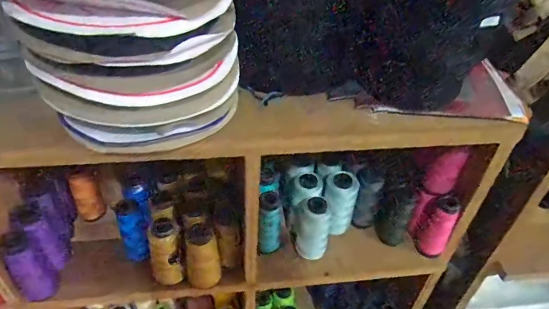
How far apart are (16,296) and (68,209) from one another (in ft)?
0.441

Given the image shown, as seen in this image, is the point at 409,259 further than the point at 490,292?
No

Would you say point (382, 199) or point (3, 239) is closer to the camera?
point (3, 239)

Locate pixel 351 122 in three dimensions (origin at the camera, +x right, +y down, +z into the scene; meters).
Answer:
(0.093, -0.038, 0.493)

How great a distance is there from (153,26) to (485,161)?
0.458 meters

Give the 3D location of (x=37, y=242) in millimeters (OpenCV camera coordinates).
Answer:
(-338, 126, 582)

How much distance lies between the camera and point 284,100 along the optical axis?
505 millimetres

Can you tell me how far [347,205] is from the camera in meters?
0.656

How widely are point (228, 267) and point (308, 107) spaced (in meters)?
0.290

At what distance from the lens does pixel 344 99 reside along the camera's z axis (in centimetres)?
50.0

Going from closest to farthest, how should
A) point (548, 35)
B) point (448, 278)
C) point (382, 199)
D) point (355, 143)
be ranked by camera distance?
point (355, 143)
point (548, 35)
point (382, 199)
point (448, 278)

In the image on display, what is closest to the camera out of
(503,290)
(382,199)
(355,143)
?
(355,143)

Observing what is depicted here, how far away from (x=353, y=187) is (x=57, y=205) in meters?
0.453

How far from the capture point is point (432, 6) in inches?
19.32

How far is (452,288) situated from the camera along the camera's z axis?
0.779 meters

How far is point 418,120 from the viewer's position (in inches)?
18.80

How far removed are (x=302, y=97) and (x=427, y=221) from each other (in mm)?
311

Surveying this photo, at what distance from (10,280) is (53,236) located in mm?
77

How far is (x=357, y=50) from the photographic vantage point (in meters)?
0.493

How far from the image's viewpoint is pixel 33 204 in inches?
22.71

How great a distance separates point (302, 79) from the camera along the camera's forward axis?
1.647 feet

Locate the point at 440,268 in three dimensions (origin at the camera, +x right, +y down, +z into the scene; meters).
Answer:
(0.283, 0.194, 0.694)

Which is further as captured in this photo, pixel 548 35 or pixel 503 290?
pixel 503 290
